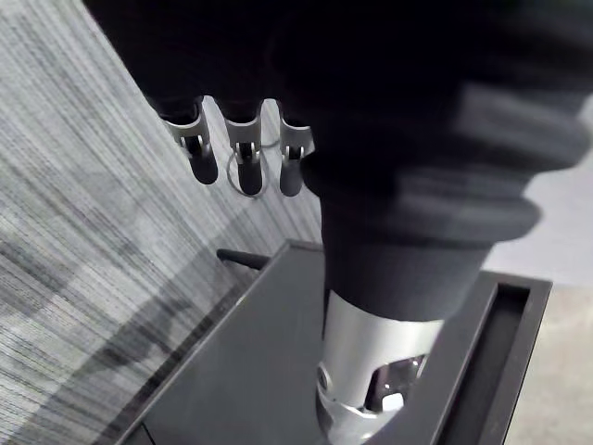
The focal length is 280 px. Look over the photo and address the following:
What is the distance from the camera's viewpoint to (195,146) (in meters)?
0.150

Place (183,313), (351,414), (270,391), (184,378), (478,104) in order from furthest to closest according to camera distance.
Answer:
(183,313)
(184,378)
(270,391)
(351,414)
(478,104)

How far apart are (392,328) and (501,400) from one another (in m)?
0.256

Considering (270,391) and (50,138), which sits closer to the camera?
(270,391)

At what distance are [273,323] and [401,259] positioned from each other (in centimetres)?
38.7

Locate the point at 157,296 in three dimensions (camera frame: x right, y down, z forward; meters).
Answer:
(-0.321, 0.145, 0.618)

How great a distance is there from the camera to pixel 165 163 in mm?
581

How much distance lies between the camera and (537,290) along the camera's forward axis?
0.290 metres

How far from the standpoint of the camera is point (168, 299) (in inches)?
24.99

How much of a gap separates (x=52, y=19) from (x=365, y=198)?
25.28 inches

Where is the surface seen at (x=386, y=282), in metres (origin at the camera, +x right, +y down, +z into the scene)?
(0.018, 0.011, 0.060)

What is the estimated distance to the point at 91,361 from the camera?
0.549m

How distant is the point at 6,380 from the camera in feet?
1.522

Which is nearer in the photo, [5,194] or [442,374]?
[442,374]

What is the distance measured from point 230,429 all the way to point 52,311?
411mm

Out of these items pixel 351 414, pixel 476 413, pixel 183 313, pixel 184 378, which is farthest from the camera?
pixel 183 313

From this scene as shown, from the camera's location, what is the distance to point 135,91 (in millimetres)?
523

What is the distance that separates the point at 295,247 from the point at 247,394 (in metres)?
0.265

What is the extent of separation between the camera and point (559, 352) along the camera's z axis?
0.241 metres

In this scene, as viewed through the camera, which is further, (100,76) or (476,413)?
(100,76)

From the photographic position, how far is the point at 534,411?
0.219 m

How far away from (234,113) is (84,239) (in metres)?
0.532

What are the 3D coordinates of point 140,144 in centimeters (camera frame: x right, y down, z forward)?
(-31.6, -16.7, 54.3)
